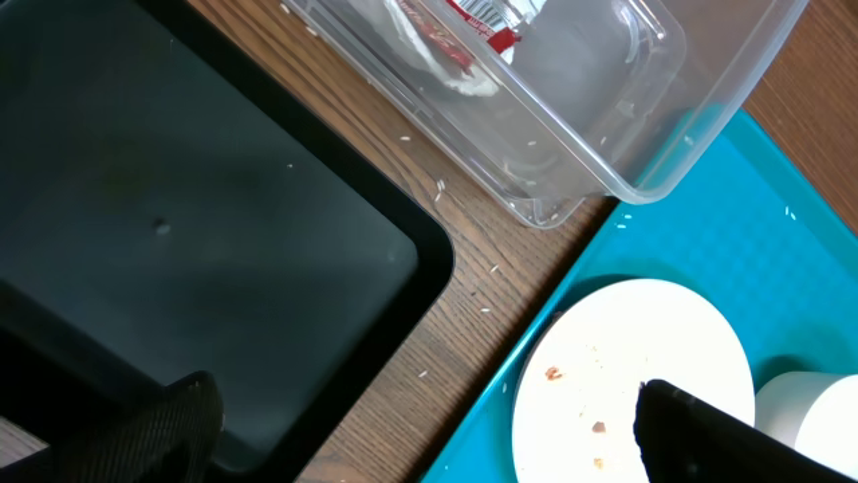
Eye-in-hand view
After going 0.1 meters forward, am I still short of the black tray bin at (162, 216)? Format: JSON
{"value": true}
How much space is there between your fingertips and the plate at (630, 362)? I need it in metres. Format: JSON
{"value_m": 0.251}
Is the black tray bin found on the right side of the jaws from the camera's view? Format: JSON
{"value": false}
